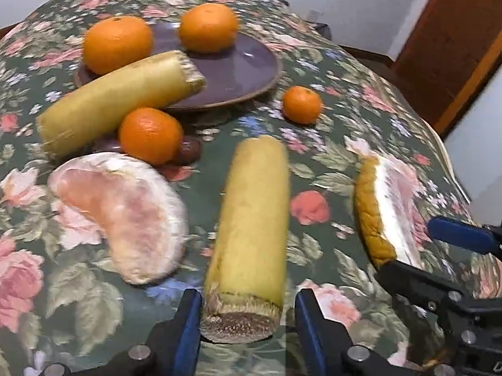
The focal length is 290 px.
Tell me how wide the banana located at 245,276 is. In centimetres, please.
About 3.0 cm.

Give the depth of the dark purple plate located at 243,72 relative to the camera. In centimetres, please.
About 25.7 cm.

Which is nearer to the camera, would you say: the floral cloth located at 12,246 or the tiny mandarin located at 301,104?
The floral cloth.

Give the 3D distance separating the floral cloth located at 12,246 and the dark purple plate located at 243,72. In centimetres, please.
About 24.3 cm.

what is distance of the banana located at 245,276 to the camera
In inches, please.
About 4.3 in.

